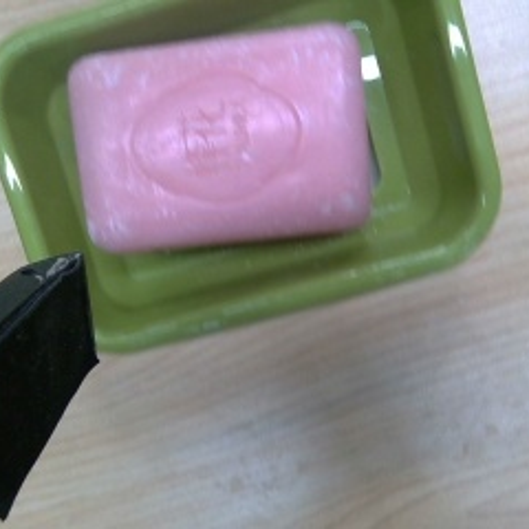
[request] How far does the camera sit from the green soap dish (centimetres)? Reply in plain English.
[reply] In this image, the depth of the green soap dish is roughly 13.0cm.
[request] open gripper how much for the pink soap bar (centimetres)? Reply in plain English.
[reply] The true width of the pink soap bar is 5.3cm.
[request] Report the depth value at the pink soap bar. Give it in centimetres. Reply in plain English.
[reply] The image puts the pink soap bar at a depth of 12.1cm.
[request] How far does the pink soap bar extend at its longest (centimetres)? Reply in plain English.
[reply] In real life, the pink soap bar is about 7.6cm long.
